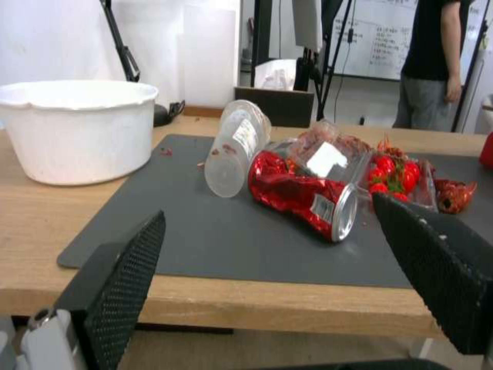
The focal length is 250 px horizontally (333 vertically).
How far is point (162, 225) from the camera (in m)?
0.12
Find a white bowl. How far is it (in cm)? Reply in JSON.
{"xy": [77, 132], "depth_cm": 32.7}
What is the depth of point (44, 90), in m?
0.44
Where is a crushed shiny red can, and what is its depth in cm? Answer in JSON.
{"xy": [324, 202], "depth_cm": 28.7}
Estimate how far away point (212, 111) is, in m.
0.78
